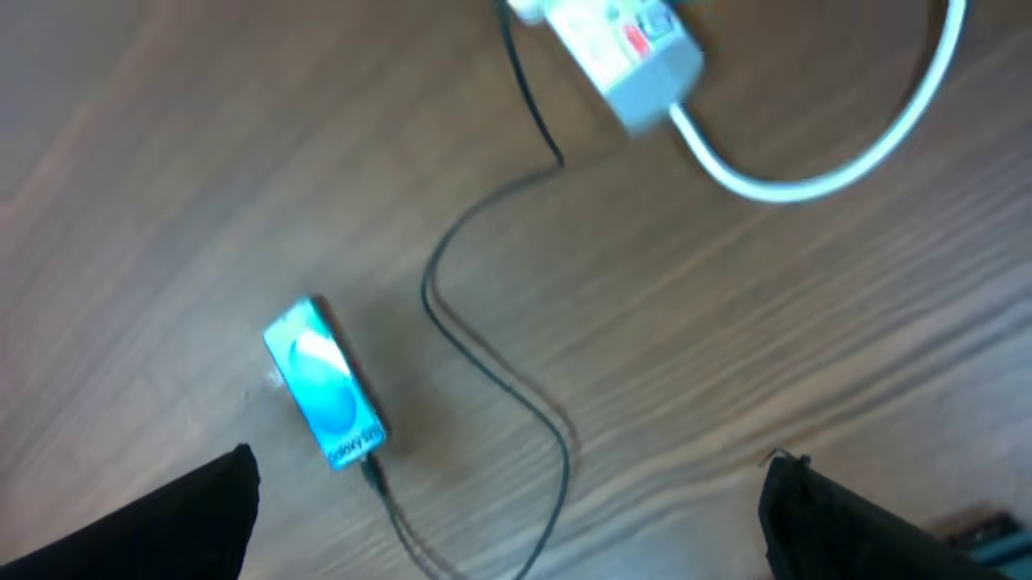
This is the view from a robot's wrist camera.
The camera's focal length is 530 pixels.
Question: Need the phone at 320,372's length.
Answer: approximately 142 millimeters

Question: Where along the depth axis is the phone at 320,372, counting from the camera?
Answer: approximately 460 millimeters

